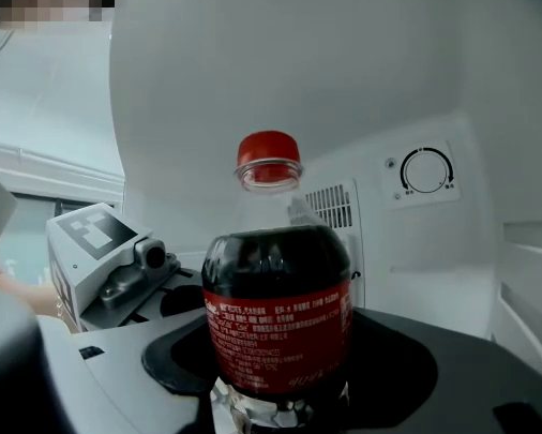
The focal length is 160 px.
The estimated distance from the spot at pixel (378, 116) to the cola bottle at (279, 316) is 17 cm.
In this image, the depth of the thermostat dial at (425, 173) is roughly 10 cm.
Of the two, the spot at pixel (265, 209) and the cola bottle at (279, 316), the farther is the spot at pixel (265, 209).
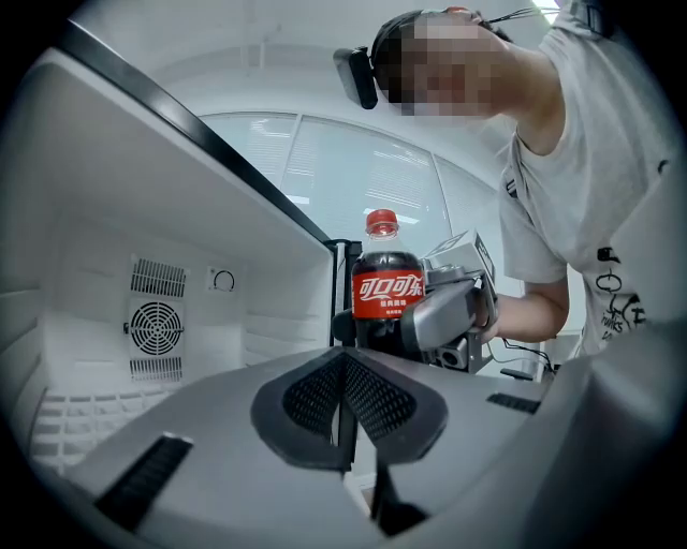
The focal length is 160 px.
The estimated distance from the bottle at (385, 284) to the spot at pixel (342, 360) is 6 cm.
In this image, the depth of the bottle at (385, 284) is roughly 11 cm.
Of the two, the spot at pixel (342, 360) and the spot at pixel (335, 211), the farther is the spot at pixel (335, 211).
